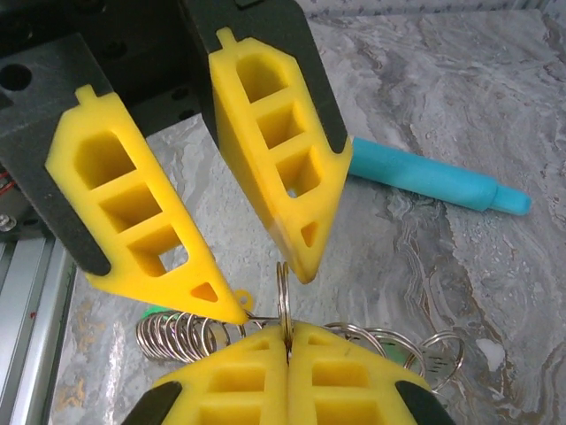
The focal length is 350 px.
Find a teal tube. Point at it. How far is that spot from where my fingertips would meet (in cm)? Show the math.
Where the fingertips would meet: pixel (288, 343), depth: about 9.3 cm
Teal tube: pixel (378, 163), depth: about 30.9 cm
Ahead = object depth - fingertip depth = 30.9 - 9.3 = 21.6 cm
Right of the fingertips: about 8.3 cm
Down from the fingertips: about -8.0 cm
Distance = sqrt(ahead^2 + right^2 + down^2) = sqrt(21.6^2 + 8.3^2 + (-8.0)^2) = 24.5 cm
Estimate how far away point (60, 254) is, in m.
0.274
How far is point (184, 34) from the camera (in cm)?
9.3
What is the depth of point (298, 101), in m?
0.085
